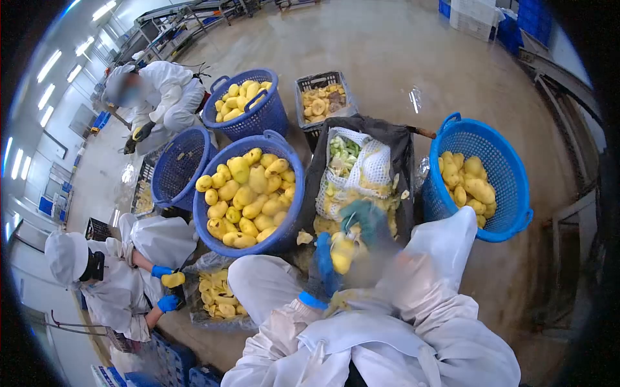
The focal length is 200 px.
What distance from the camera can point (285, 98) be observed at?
52.80 inches

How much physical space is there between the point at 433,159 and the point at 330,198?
0.395 m

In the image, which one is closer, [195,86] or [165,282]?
[165,282]

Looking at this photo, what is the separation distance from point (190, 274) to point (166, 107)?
0.909m

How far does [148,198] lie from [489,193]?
184.9 cm

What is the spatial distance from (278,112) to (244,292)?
0.869 m

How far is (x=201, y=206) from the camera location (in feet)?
2.270

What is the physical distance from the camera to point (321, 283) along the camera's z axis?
0.346 m

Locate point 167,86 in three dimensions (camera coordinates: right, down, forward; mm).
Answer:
(-824, -643, 788)

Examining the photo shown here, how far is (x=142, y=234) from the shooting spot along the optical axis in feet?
2.051

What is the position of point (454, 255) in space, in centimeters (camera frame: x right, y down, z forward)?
(33.3, 13.2, 35.3)

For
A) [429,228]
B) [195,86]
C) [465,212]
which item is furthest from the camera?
[195,86]

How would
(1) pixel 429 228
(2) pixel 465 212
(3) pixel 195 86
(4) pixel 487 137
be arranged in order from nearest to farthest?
(2) pixel 465 212, (1) pixel 429 228, (4) pixel 487 137, (3) pixel 195 86

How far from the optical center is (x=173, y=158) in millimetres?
947

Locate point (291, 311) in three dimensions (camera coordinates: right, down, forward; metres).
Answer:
(-0.034, 0.211, 0.326)

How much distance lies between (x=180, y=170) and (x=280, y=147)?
2.518 feet

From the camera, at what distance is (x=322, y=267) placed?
0.354 meters

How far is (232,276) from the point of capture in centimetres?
46.3

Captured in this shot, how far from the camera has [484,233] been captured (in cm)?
42.8

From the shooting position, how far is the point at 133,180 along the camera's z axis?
4.882ft

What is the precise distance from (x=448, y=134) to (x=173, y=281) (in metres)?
1.193
